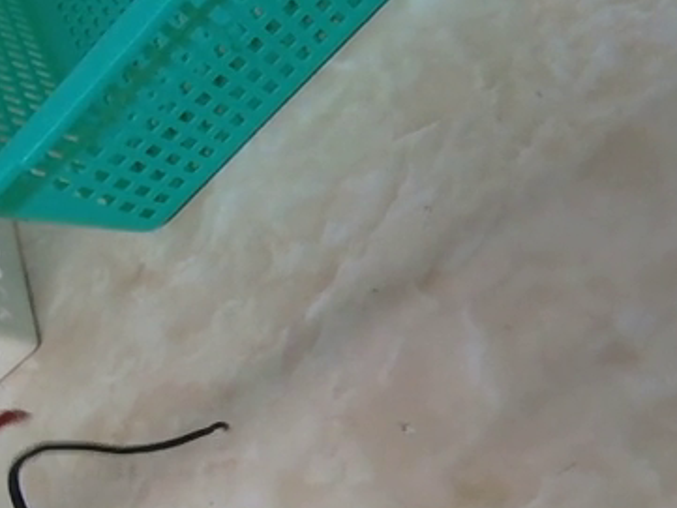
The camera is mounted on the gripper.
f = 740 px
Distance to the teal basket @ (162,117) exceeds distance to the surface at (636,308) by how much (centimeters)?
7.6
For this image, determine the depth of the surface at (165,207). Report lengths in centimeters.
36.7
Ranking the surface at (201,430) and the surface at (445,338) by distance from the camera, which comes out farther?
surface at (201,430)
